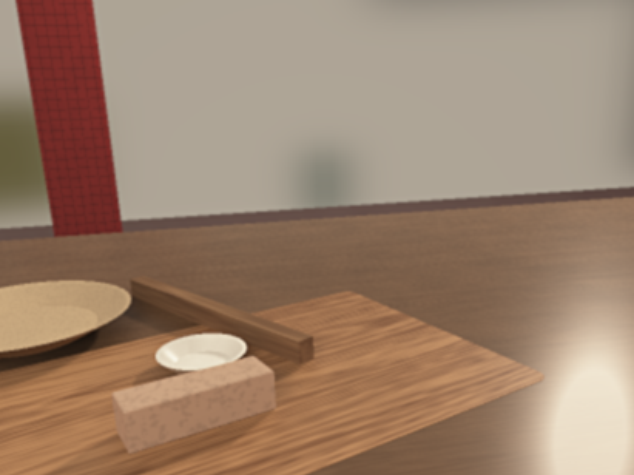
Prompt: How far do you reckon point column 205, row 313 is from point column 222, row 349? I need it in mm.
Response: 59

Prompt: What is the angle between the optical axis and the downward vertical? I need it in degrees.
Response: 77

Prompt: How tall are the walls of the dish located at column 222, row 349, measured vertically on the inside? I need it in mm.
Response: 9

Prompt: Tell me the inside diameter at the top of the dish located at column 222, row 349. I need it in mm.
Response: 55

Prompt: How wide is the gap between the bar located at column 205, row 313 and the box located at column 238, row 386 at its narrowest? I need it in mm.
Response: 45

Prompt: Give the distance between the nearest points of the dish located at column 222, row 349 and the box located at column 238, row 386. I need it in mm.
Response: 25

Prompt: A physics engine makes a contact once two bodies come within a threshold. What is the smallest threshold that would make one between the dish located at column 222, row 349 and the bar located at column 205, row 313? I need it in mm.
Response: 15

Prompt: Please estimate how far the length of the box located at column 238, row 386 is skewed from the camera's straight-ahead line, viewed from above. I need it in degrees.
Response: 60

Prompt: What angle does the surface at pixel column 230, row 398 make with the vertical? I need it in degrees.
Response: 0

